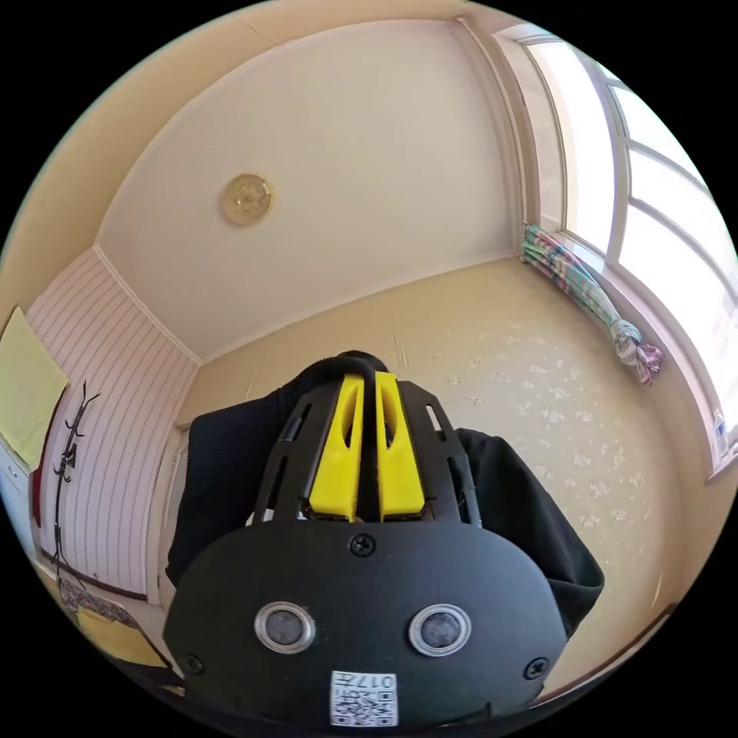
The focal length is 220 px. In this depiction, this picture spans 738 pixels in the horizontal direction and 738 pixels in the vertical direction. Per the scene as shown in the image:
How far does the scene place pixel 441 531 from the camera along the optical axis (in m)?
0.051

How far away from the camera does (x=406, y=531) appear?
0.170ft

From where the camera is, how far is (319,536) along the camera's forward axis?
49 mm
